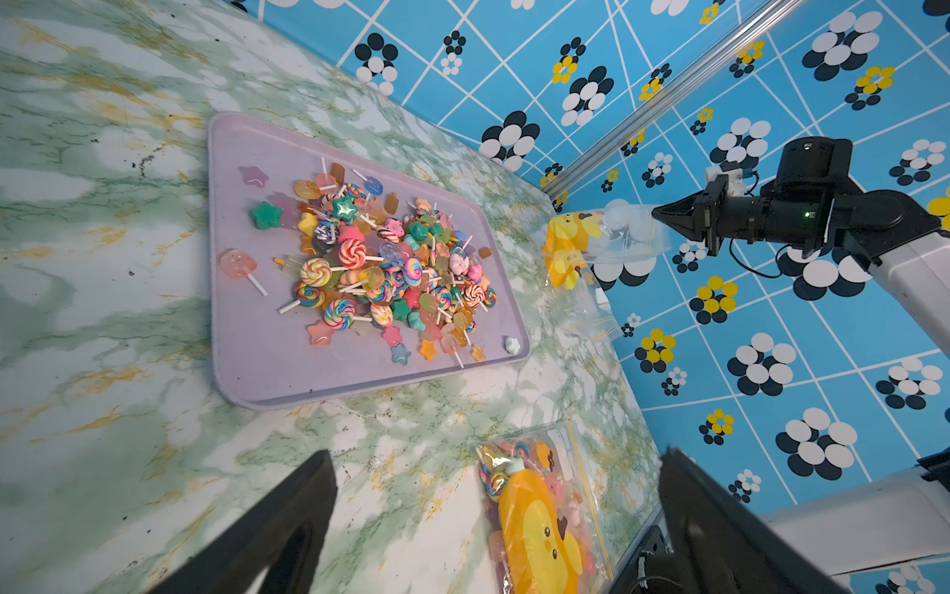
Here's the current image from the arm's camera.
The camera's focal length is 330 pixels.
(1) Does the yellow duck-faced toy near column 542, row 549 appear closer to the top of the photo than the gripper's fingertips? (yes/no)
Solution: No.
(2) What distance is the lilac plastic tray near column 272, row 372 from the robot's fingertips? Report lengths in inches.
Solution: 9.2 in.
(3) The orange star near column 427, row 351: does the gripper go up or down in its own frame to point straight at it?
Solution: Down.
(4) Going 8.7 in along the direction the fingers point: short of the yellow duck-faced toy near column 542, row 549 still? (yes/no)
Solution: No.
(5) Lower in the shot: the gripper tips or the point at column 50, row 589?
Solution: The point at column 50, row 589.
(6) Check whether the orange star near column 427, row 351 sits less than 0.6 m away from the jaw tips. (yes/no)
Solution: Yes.
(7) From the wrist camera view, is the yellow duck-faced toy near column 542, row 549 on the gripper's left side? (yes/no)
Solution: No.
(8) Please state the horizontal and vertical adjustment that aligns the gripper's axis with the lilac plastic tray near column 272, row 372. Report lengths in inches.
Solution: Left: 6.6 in, down: 3.4 in.
